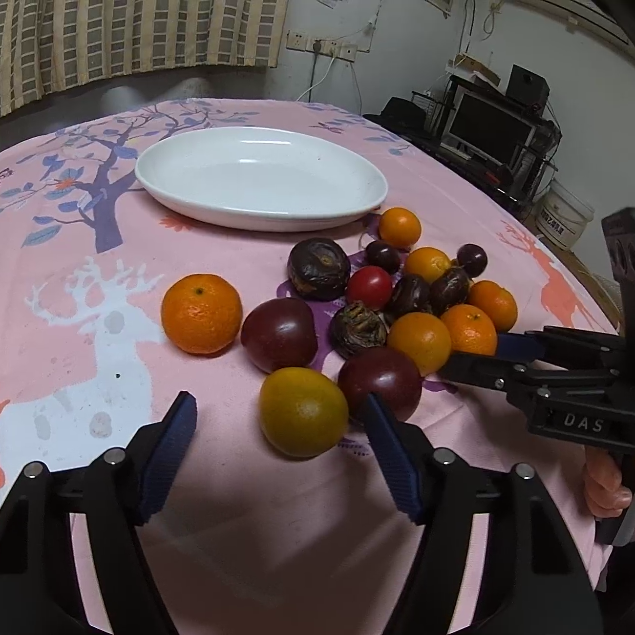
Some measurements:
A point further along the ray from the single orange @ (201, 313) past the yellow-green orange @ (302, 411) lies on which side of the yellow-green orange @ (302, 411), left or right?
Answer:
right
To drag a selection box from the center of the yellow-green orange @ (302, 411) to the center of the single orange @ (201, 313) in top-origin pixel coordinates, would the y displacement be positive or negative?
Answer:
negative
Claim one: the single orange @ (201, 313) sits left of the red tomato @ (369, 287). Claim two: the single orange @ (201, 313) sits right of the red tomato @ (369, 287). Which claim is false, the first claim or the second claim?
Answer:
the second claim
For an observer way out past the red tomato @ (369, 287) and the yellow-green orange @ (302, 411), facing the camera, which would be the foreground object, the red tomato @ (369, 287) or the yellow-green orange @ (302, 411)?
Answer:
the red tomato
